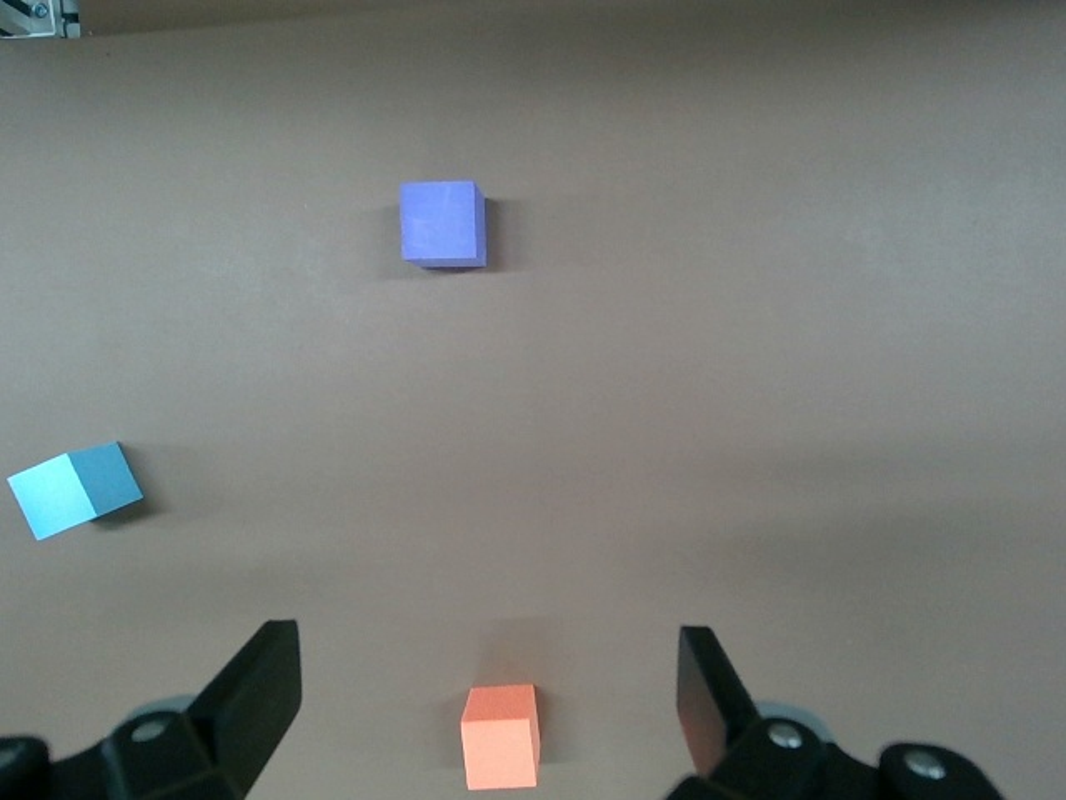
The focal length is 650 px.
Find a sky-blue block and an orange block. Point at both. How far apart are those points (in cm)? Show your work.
Sky-blue block: pixel (75, 487), depth ~ 54.5 cm
Orange block: pixel (502, 734), depth ~ 55.6 cm
Difference in the image plane ~ 42.2 cm
Depth difference = 55.6 - 54.5 = 1.1 cm
Total distance = sqrt(difference in the image plane**2 + depth difference**2) = sqrt(42.2**2 + 1.1**2) = 42.2 cm
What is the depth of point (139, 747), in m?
0.10
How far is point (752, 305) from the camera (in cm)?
56.2
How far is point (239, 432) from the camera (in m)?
0.60
